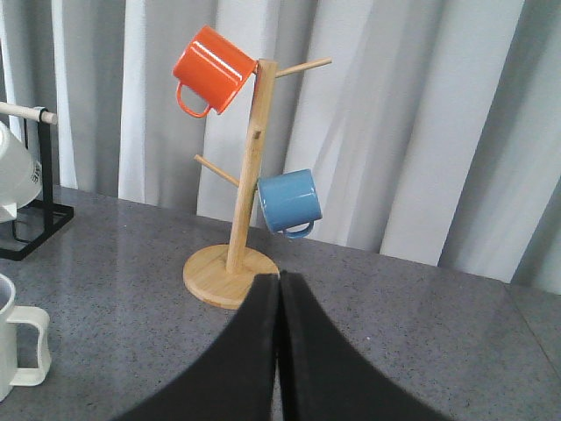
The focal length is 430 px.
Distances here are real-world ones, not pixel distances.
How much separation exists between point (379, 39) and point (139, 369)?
0.49m

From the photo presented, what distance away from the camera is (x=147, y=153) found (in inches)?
26.78

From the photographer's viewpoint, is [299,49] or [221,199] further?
[221,199]

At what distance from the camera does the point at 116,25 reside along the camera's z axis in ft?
2.07

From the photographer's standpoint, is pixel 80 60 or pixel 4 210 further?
pixel 80 60

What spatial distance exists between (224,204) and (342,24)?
1.077 ft

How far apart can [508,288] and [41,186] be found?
2.271 feet

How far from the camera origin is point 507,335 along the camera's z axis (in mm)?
570

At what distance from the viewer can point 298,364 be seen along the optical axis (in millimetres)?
73

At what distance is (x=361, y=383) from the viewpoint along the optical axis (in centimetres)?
6.6

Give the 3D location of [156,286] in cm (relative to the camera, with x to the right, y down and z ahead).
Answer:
(-15.9, 10.6, 53.7)

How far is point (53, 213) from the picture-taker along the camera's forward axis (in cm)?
63.7

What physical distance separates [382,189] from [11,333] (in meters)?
0.51

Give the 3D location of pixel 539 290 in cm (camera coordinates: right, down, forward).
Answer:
(40.5, 14.1, 68.6)

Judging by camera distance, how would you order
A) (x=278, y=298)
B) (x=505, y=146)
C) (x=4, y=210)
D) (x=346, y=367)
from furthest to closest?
1. (x=505, y=146)
2. (x=4, y=210)
3. (x=278, y=298)
4. (x=346, y=367)

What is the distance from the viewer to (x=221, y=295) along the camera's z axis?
526mm

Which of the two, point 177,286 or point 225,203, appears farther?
point 225,203

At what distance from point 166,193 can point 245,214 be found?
245 mm

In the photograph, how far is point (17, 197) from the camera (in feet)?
1.70

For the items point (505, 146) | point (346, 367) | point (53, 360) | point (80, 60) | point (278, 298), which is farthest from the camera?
point (80, 60)

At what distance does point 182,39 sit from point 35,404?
486 millimetres

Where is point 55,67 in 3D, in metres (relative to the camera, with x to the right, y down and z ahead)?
(-0.344, -0.201, 0.653)

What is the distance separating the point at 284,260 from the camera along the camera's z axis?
2.091 ft
